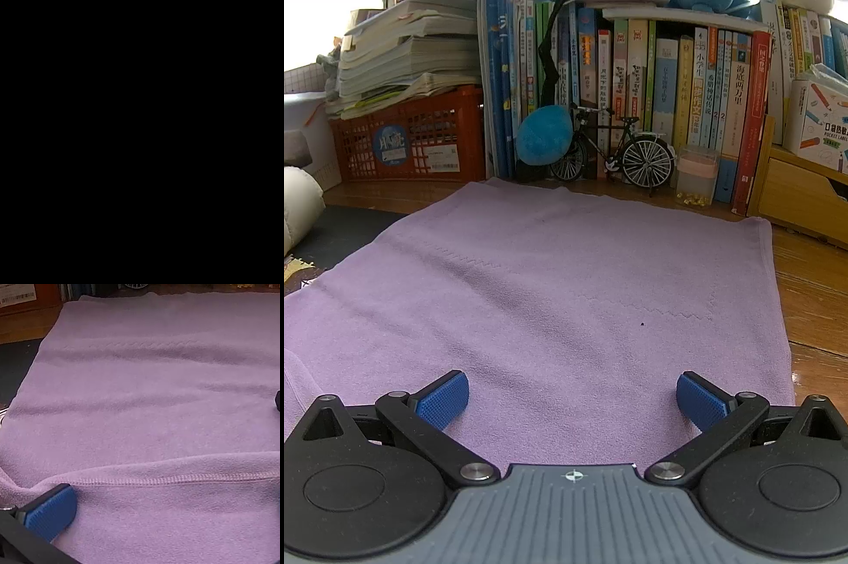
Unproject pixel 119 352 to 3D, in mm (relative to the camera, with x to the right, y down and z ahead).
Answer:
(-19, -63, 275)

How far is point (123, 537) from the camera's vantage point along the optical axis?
0.140 m

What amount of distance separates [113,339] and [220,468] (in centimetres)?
18.5

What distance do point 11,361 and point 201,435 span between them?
8.39 inches

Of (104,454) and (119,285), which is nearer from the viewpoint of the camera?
(104,454)

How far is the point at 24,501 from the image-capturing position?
0.143 m

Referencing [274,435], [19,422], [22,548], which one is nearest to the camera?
[22,548]

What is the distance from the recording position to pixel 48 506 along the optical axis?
11.8 cm

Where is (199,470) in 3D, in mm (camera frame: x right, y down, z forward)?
(30, 24, 158)

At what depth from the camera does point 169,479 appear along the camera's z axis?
6.22 inches

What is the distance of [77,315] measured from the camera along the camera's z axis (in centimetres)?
35.8

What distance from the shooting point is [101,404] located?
0.734 feet

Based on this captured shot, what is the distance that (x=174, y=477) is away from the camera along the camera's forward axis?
0.520 ft

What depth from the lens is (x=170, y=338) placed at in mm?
291

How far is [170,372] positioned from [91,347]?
0.081 metres

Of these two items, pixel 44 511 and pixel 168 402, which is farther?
pixel 168 402

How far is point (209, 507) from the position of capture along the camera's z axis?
14.7cm

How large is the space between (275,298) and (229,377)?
0.771 ft

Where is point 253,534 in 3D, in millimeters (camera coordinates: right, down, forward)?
(51, 52, 133)

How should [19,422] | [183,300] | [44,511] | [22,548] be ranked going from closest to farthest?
[22,548] < [44,511] < [19,422] < [183,300]

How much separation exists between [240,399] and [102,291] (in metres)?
0.312

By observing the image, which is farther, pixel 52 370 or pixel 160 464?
pixel 52 370

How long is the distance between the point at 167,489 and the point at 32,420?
0.112 meters
